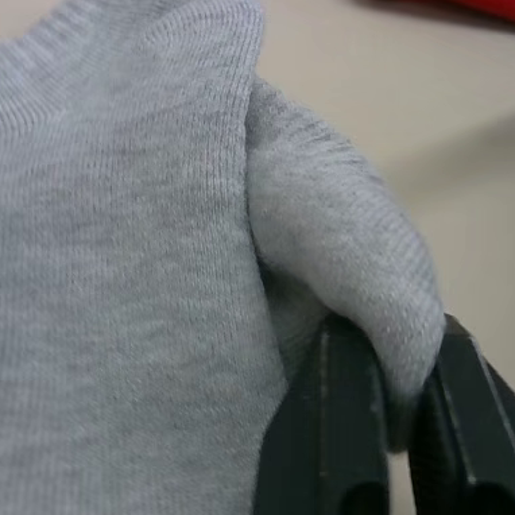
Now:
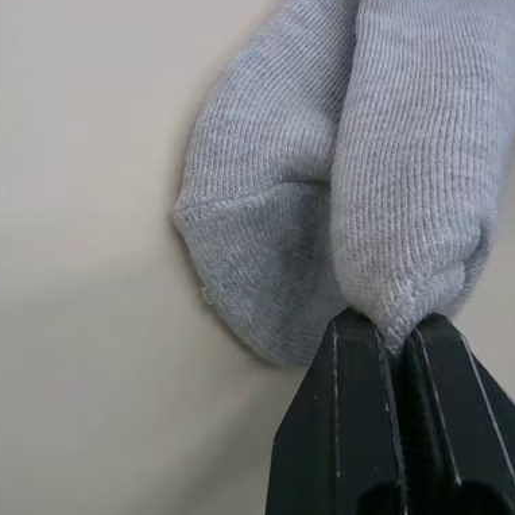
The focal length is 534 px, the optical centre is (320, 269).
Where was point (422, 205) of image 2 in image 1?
moved
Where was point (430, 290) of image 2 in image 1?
moved
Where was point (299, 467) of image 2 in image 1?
on the gripper
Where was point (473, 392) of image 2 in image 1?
on the gripper
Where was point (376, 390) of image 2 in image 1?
on the gripper
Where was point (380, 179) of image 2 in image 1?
moved
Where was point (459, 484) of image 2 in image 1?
on the gripper
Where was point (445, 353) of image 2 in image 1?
on the gripper
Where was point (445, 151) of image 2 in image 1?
moved
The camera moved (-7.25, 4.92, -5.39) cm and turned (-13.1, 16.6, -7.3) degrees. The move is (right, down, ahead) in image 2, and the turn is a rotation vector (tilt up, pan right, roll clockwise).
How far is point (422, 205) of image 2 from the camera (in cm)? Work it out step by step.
In image 1: it moved, so can't triangulate
Depth ≈ 8.9 cm
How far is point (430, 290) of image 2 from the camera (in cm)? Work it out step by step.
In image 1: it moved, so can't triangulate
Depth ≈ 8.0 cm
